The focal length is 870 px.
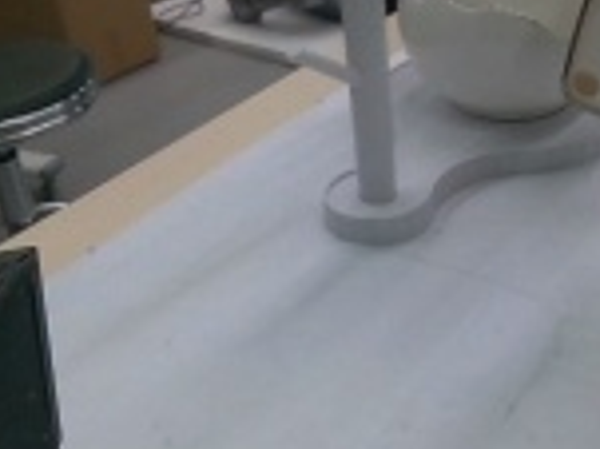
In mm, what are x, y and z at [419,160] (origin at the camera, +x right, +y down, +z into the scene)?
(68, -36, 482)

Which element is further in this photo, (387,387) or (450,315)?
(450,315)

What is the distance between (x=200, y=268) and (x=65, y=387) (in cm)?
9.5

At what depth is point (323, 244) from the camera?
44.6cm

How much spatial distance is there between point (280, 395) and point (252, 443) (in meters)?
0.027

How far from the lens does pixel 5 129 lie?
45.97 inches

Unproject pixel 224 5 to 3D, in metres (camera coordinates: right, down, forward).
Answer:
(-0.240, -0.719, 2.886)

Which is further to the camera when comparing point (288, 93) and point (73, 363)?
point (288, 93)

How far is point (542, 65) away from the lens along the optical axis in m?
0.469

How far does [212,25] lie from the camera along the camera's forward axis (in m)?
2.712

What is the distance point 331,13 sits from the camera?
259.1 centimetres

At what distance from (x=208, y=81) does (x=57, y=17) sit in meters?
0.420

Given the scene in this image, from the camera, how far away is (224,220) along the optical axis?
0.477 m

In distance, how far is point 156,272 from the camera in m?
0.441

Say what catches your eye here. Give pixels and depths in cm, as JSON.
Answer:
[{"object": "white mat", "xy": [486, 439], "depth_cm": 31.9}]

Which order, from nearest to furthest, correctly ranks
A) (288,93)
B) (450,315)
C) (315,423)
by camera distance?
(315,423), (450,315), (288,93)

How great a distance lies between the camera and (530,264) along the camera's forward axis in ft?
1.344
